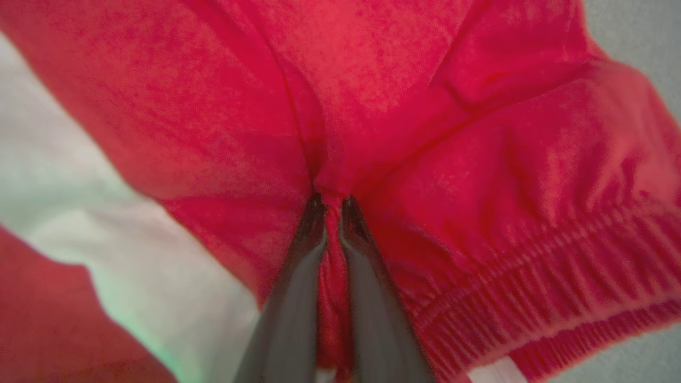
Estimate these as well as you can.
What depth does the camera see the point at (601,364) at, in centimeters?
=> Close to 12.2 centimeters.
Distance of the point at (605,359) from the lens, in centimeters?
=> I'd say 12.2 centimeters.
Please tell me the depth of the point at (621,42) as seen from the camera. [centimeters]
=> I'd say 11.9 centimeters.
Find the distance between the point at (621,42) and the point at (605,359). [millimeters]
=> Close to 158 millimeters.
